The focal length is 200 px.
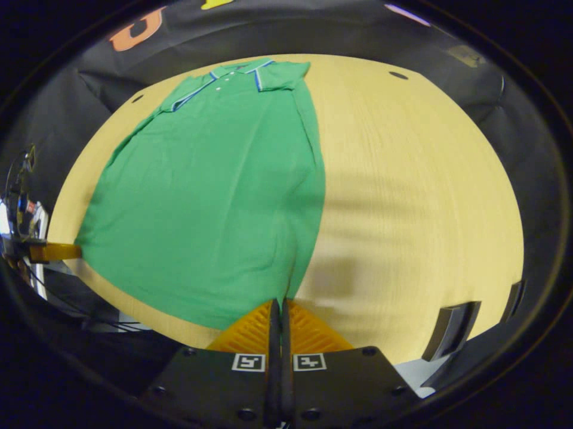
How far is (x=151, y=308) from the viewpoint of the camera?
0.445 feet

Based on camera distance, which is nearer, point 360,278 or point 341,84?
point 360,278

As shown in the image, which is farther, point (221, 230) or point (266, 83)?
point (266, 83)

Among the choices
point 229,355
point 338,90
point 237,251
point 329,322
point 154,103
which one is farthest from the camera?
point 154,103

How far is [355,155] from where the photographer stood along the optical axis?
186 mm

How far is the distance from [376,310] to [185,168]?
25.6 cm

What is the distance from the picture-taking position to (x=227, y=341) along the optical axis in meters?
0.079

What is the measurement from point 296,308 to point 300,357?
6.0 centimetres

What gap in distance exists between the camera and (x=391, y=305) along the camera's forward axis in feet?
0.406

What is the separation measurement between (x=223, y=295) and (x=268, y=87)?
33.8cm

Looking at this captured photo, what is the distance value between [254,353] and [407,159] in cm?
24.1

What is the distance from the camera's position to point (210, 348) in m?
0.070

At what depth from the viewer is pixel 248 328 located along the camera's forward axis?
96mm

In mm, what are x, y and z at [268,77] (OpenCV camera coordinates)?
(-30, -302, 280)

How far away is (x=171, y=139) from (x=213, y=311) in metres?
0.267

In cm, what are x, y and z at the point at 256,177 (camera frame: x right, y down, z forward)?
(-2.9, -4.1, 18.3)

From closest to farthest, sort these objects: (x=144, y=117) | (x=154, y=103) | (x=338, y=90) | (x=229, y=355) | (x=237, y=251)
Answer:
1. (x=229, y=355)
2. (x=237, y=251)
3. (x=338, y=90)
4. (x=144, y=117)
5. (x=154, y=103)

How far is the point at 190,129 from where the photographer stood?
0.233 meters

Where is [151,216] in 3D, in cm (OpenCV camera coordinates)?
(-15.0, 0.2, 17.7)

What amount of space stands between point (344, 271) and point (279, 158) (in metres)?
0.138

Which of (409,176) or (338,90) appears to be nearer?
(409,176)

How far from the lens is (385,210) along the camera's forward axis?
0.519 feet

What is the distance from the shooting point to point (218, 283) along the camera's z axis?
0.471ft
